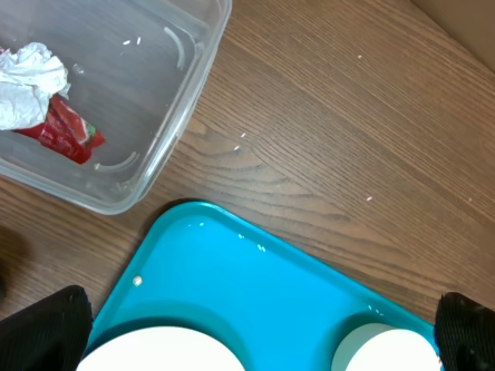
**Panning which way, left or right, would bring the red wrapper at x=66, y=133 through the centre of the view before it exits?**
left

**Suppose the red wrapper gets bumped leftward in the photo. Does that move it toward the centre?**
no

